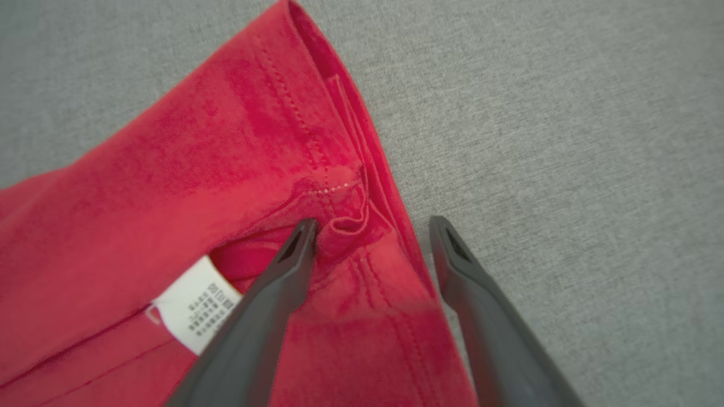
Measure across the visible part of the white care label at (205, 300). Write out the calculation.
Actual span ≈ 2.5 cm
Edges: (171, 332), (227, 281)
Apparent span = √((227 - 171)² + (332 - 281)²) = 76 px
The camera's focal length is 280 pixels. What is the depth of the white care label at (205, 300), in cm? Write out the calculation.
Depth = focal length · actual span / apparent span = 280 · 2.5 / 76 = 9.2 cm
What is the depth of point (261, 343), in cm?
6.4
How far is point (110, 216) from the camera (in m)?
0.099
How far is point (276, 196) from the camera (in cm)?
9.9
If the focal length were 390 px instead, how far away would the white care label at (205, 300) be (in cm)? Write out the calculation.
Depth = focal length · actual span / apparent span = 390 · 2.5 / 76 = 12.8 cm
